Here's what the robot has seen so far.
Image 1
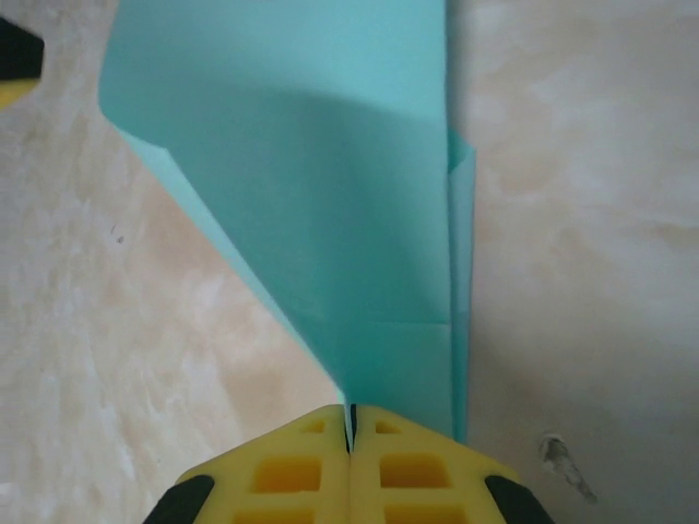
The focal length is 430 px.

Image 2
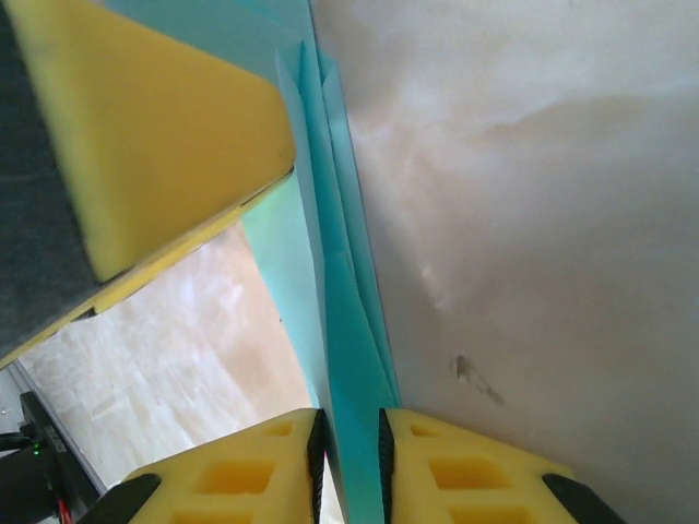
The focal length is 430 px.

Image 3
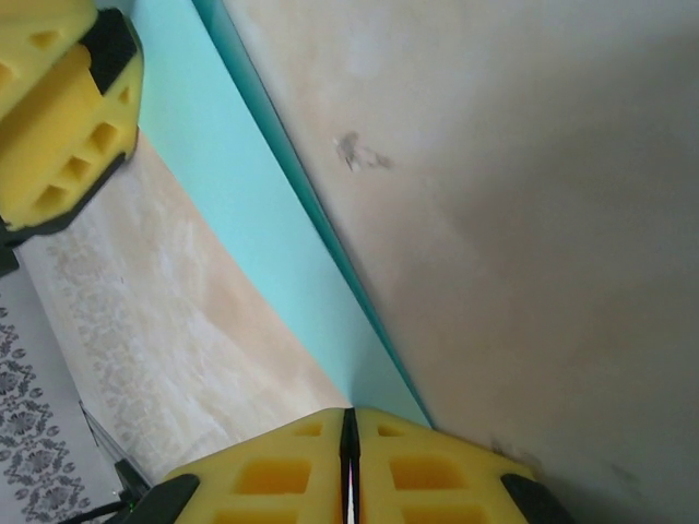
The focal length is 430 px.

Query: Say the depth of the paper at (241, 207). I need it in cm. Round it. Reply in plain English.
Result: The photo places the paper at (241, 207) at a depth of 10 cm.
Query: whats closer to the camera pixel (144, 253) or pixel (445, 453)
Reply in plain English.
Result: Looking at pixel (144, 253) and pixel (445, 453), the camera sits closer to pixel (445, 453).
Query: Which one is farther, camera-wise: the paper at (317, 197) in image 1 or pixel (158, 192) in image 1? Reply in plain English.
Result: Of the paper at (317, 197) in image 1 and pixel (158, 192) in image 1, the one farther from the camera is pixel (158, 192) in image 1.
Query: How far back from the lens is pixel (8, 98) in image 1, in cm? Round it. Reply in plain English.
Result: The camera sees pixel (8, 98) in image 1 at a depth of 12 cm.
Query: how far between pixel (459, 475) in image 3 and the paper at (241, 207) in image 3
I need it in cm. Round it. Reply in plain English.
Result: The actual distance between pixel (459, 475) in image 3 and the paper at (241, 207) in image 3 is close to 7 cm.
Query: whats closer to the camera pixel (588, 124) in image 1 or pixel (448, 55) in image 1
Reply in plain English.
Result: Checking pixel (588, 124) in image 1 against pixel (448, 55) in image 1, the one with less depth is pixel (588, 124) in image 1.
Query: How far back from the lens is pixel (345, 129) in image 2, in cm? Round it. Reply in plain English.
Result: From where the picture was taken, pixel (345, 129) in image 2 is about 9 cm away.
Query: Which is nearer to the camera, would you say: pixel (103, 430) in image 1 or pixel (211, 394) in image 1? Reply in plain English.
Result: Between pixel (103, 430) in image 1 and pixel (211, 394) in image 1, the one more in the foreground is pixel (211, 394) in image 1.
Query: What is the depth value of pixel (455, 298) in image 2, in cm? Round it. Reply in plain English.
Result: Pixel (455, 298) in image 2 has a depth from the camera of 8 cm.
